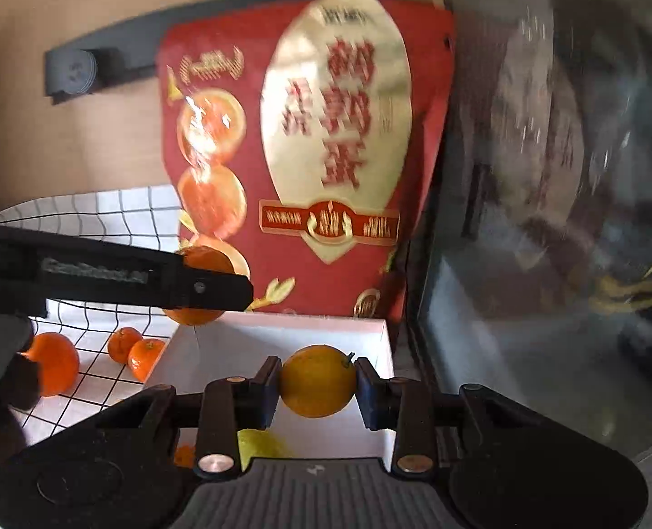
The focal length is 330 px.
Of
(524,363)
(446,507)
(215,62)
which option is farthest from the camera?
(215,62)

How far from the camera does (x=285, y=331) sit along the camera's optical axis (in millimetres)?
308

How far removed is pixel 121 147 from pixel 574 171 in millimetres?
474

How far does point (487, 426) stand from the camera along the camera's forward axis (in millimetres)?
64

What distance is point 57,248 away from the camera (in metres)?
0.08

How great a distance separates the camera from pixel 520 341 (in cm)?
18.3

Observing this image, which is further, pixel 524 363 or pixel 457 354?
pixel 457 354

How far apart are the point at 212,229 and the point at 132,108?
225mm

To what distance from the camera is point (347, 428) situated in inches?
10.71

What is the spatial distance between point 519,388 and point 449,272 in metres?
0.15

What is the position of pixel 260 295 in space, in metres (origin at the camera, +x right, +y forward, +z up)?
(-0.061, 0.309, -0.029)

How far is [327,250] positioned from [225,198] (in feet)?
0.34

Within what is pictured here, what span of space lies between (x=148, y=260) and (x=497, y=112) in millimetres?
245

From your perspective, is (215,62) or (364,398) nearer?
(364,398)

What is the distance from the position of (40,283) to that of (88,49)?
0.42m

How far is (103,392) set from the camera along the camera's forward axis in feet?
0.93

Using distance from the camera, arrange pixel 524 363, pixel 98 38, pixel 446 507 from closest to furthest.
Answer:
pixel 446 507, pixel 524 363, pixel 98 38

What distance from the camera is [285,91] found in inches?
9.70

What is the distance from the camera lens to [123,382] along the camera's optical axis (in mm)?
303

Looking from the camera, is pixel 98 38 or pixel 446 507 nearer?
pixel 446 507

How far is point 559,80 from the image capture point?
0.410 ft

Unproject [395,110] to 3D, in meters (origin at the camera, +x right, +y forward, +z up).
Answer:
(0.055, 0.242, 0.121)

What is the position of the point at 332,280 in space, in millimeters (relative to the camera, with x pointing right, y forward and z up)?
(5, 291, -14)
